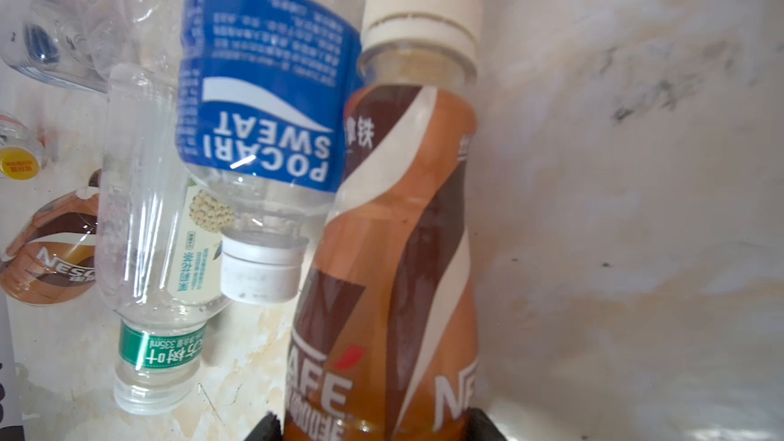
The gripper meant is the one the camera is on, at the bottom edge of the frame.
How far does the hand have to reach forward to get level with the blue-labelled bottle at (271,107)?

1.1 inches

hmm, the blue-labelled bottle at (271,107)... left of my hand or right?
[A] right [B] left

B

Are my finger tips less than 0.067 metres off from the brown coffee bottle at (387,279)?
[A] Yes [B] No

A

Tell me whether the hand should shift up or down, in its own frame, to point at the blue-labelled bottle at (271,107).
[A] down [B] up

B

